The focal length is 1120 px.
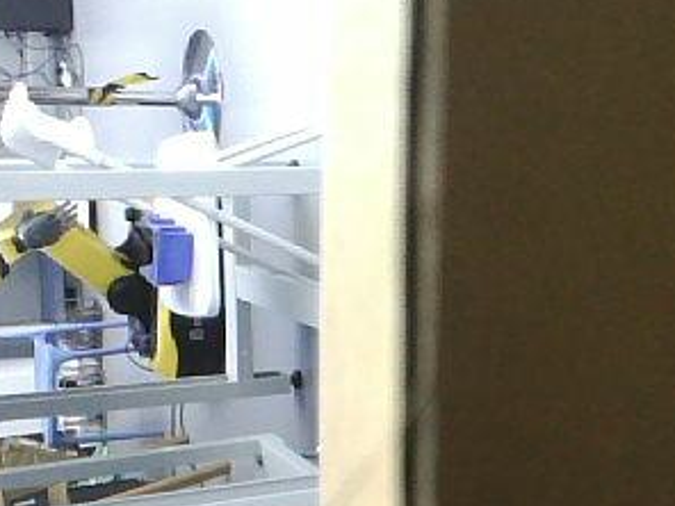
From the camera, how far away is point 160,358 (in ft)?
11.81

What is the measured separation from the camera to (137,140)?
13.382 feet

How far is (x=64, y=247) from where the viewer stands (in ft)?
12.72

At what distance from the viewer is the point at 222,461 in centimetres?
335.8

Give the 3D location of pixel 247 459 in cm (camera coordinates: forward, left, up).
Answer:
(333.6, 26.8, -61.6)

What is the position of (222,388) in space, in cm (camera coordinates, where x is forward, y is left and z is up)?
(341.6, 35.1, -41.4)

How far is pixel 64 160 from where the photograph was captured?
2.46 meters

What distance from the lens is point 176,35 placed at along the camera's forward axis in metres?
3.98

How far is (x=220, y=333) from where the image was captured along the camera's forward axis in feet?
11.74

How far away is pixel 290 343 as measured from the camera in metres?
3.26

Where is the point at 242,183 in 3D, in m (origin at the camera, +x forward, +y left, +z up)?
(2.237, 0.188, 0.138)

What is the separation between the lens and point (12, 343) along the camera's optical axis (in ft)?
16.82
